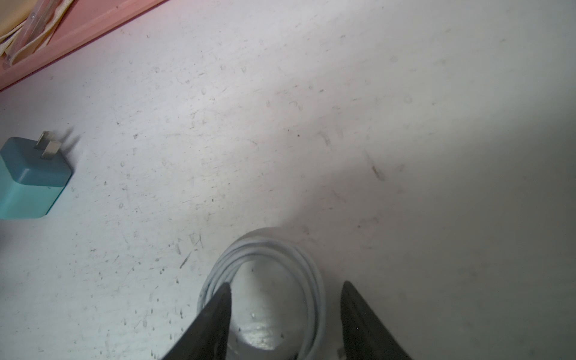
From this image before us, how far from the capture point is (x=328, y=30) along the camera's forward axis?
4.73 inches

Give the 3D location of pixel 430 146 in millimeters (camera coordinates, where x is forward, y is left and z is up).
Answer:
(97, -69, 14)

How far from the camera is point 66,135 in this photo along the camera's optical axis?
175 mm

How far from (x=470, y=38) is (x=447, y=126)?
0.140 ft

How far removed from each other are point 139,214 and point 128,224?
1.1 centimetres

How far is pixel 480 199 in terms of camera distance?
89mm

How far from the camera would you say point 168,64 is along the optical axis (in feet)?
0.502

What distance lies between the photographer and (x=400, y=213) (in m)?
0.097

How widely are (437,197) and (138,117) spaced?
0.199 metres

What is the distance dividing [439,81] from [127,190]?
204mm

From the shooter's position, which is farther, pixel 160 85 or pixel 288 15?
pixel 160 85

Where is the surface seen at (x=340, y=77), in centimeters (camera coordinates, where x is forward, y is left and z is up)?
(11.4, -3.1, 5.3)

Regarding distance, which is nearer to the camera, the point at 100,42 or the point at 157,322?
the point at 157,322

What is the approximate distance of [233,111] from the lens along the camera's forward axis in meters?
0.131

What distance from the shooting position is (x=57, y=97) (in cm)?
18.7

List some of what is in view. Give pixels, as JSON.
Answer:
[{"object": "coiled white cable", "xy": [264, 246]}]

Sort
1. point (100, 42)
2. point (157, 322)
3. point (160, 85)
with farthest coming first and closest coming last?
1. point (100, 42)
2. point (160, 85)
3. point (157, 322)

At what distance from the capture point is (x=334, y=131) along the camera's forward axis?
0.364 ft
